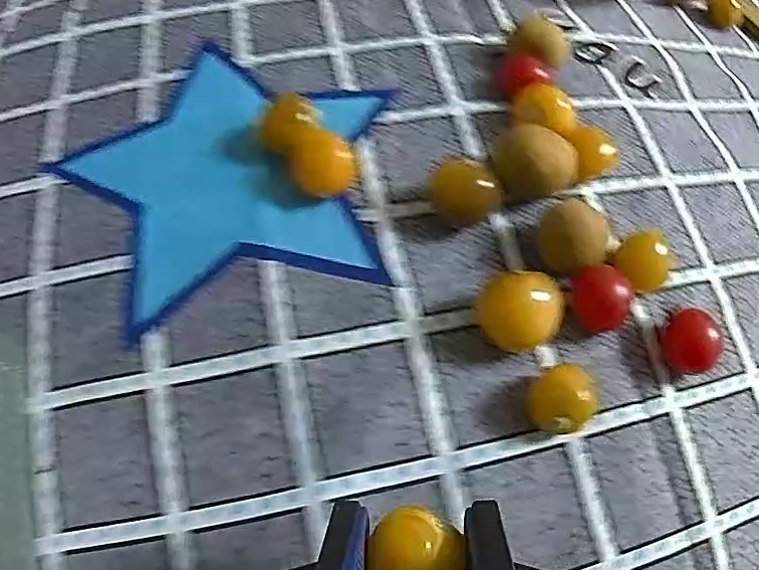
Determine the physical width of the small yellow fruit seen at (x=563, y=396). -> Approx. 2.0cm
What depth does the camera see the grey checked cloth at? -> Approx. 16.3cm
